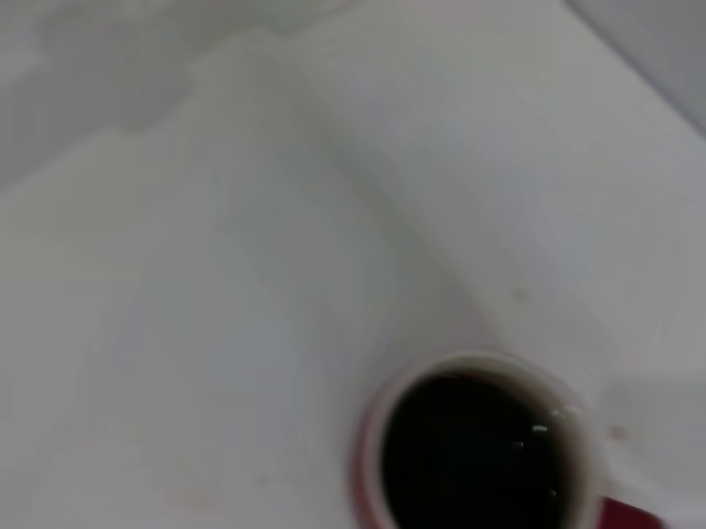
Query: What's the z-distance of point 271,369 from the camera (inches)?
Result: 13 in
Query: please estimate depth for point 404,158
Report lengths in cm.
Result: 36 cm
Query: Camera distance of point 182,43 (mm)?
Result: 390 mm
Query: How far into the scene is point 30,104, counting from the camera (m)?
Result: 0.37 m
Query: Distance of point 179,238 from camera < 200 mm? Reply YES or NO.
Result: NO
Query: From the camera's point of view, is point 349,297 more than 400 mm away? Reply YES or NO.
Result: NO
